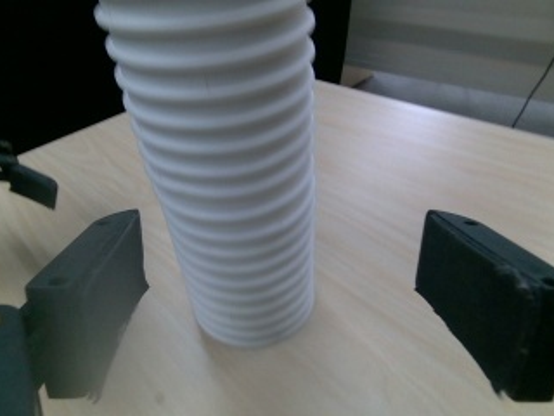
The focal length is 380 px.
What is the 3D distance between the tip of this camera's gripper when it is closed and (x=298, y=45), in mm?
76

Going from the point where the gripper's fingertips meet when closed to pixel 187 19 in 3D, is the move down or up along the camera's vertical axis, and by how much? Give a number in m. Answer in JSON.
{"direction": "up", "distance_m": 0.069}

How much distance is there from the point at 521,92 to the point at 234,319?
5.060 ft

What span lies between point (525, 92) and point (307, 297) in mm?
1495

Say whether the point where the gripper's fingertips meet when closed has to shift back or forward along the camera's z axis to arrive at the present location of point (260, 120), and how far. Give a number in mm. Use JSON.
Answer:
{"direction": "forward", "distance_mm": 35}

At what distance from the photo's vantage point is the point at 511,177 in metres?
0.368

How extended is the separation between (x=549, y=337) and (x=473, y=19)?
5.341 ft

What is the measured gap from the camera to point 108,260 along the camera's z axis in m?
0.073

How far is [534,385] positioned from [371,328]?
0.597 ft

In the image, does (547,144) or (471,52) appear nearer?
(547,144)

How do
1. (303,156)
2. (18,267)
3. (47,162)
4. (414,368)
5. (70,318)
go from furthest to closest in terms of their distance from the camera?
(47,162)
(18,267)
(414,368)
(303,156)
(70,318)

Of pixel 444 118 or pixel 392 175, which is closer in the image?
pixel 392 175

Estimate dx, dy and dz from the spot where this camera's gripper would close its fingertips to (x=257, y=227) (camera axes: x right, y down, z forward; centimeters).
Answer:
(-1.0, 0.3, 6.9)

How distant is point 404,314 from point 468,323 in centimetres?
18.3

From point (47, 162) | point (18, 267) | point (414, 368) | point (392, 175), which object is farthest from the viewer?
point (47, 162)

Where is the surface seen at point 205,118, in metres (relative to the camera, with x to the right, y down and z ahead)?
(-0.028, -0.034, 0.143)

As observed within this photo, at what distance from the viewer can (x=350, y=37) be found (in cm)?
171.6

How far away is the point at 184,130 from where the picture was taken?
0.480 ft

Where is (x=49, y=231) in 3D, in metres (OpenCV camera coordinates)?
(-0.218, 0.022, 0.343)

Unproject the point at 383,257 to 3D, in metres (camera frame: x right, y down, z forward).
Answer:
(0.081, 0.038, 0.298)

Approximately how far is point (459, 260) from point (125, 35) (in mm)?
130

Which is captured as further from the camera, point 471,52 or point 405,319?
point 471,52

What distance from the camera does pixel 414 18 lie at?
4.962ft

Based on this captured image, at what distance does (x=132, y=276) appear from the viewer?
87 millimetres

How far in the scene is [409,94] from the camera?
6.727 ft

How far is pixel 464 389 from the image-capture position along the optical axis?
8.51 inches

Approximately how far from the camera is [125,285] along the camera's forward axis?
0.082 metres
